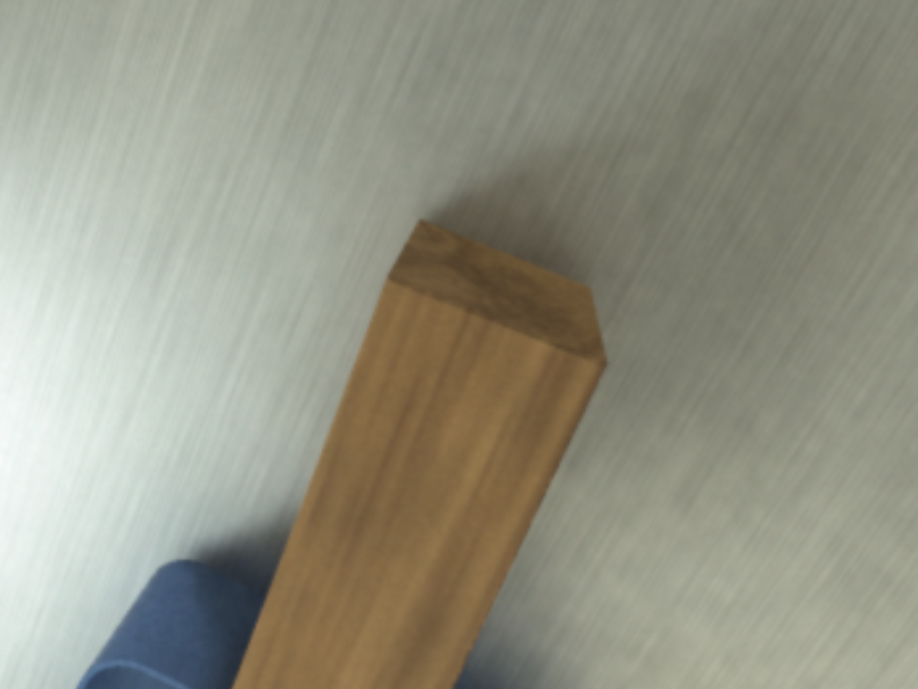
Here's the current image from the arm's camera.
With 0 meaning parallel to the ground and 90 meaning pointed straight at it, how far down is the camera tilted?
71 degrees
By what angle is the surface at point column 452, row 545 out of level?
0 degrees
